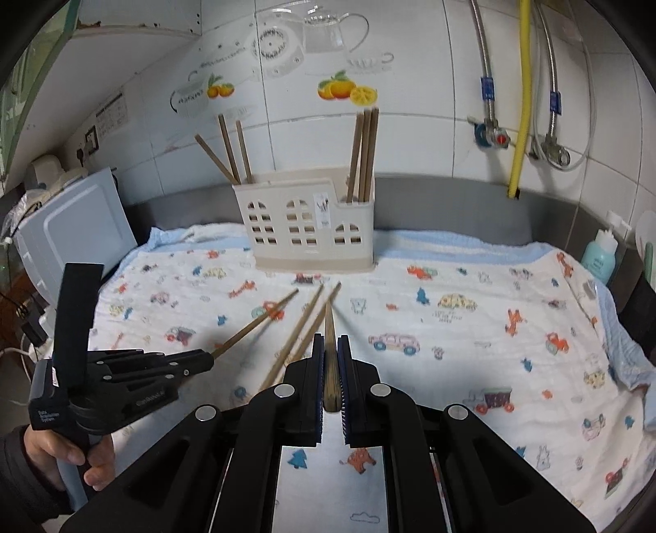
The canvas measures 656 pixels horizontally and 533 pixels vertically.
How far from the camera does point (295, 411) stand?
7.3 centimetres

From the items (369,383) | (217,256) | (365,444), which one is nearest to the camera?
(365,444)

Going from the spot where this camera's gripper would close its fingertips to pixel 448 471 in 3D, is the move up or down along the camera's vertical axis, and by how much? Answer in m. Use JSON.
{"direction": "down", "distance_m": 0.018}

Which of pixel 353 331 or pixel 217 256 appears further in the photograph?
pixel 217 256

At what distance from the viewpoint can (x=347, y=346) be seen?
112mm

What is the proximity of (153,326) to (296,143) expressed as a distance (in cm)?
39.5

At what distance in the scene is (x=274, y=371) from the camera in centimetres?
24.6

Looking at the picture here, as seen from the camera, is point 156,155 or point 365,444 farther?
point 156,155

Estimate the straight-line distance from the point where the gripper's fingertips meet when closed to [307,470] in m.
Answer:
0.127

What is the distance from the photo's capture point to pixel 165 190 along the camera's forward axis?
1.708 ft

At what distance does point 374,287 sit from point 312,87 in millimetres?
351

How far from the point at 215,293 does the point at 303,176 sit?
223 mm

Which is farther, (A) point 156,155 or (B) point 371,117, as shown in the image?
(A) point 156,155

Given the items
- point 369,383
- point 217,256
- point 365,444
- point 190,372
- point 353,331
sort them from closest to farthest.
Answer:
1. point 365,444
2. point 369,383
3. point 190,372
4. point 353,331
5. point 217,256

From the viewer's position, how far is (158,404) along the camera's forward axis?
0.406 ft

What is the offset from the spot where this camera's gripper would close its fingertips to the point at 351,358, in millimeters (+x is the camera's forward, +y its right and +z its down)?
(-27, 9, -3)

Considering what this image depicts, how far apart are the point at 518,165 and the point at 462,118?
131 millimetres

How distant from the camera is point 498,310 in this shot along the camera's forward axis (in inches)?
10.82

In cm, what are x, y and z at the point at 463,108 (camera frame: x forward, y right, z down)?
(30.7, 22.8, -28.6)

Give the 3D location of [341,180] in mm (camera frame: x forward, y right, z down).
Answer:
(346, 20, -143)

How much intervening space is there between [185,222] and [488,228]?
66.5cm

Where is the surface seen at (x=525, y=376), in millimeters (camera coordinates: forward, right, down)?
(194, 214, 105)

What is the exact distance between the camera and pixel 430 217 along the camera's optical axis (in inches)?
16.47

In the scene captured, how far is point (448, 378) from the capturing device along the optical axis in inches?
8.56

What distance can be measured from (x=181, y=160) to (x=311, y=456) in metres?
0.606

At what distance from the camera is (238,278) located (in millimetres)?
389

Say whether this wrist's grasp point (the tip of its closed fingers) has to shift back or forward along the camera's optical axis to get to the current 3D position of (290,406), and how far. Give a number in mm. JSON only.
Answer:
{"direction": "back", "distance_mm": 55}
